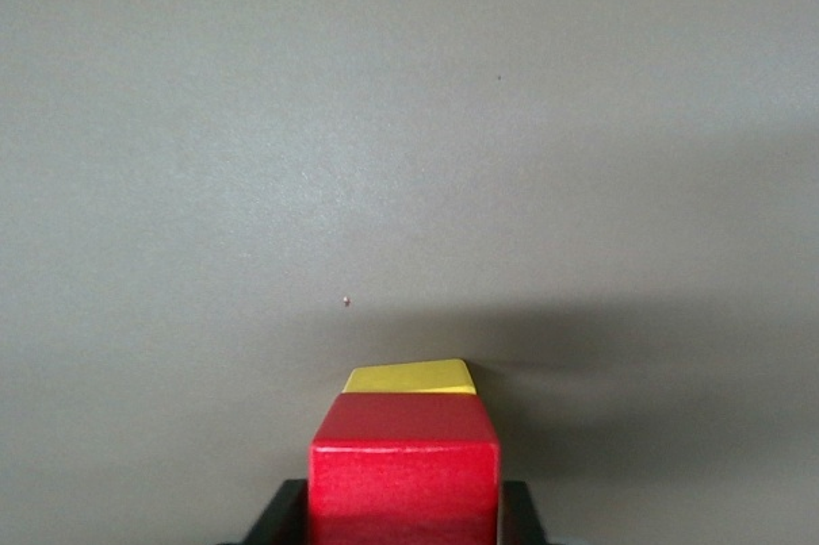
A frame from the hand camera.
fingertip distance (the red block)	3.3 centimetres
